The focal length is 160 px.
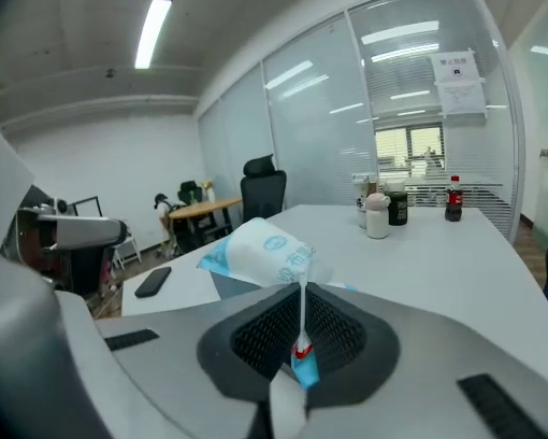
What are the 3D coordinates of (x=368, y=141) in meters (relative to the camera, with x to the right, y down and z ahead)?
(0.716, -0.602, 1.029)

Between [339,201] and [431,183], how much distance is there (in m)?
0.79

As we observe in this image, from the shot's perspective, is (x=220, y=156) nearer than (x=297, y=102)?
No

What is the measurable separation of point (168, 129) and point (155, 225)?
1908 mm

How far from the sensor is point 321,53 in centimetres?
97.6

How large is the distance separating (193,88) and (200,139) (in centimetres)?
119.4

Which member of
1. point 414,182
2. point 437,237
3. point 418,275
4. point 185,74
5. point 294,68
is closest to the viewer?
point 418,275

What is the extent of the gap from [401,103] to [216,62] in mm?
2972

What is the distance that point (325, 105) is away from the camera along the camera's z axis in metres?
1.17

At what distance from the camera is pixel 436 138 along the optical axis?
66.8 centimetres

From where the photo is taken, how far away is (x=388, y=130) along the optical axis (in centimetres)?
89.3

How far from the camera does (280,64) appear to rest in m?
1.30

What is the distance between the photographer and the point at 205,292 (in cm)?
39.1

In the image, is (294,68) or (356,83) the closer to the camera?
(356,83)

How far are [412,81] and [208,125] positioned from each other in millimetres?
3130

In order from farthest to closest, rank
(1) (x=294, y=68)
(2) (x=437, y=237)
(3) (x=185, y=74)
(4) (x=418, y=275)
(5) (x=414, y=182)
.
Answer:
(3) (x=185, y=74) > (1) (x=294, y=68) > (5) (x=414, y=182) > (2) (x=437, y=237) > (4) (x=418, y=275)

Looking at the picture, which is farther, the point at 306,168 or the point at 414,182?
the point at 306,168

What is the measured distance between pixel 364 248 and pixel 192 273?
0.52 meters

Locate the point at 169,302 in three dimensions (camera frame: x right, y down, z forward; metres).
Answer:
(-0.264, 0.208, 0.363)

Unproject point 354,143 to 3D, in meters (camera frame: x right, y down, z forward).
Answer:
(0.635, -0.612, 1.114)

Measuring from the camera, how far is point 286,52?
3.934 ft

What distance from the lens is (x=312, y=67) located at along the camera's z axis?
3.584 ft

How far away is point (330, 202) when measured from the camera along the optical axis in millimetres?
1466
